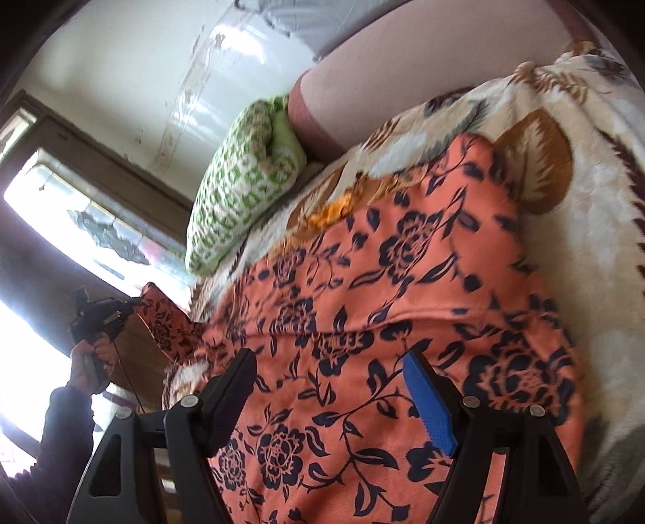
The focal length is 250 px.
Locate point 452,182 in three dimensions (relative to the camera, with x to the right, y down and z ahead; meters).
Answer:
(0.107, -0.086, 0.179)

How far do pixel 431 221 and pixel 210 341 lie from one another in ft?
1.41

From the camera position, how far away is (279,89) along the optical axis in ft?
2.04

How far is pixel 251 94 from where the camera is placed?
2.145 feet

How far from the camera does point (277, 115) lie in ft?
1.85

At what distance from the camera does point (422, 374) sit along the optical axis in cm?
9.0

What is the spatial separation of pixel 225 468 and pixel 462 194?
15.24 inches

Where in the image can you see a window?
(93, 225)

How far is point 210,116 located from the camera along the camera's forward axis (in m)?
0.76

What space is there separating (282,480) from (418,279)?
0.666 ft

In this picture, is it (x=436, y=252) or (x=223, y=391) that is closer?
(x=223, y=391)

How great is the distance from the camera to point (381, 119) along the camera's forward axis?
0.41 meters

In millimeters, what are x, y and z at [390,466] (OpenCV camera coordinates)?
(40, 113, 119)

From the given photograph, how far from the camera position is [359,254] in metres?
0.25

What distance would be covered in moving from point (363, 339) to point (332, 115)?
0.47 meters

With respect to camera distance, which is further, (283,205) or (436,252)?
(283,205)

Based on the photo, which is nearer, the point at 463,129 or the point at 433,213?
the point at 433,213

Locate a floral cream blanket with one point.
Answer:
(584, 181)

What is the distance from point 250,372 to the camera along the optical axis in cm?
10.2
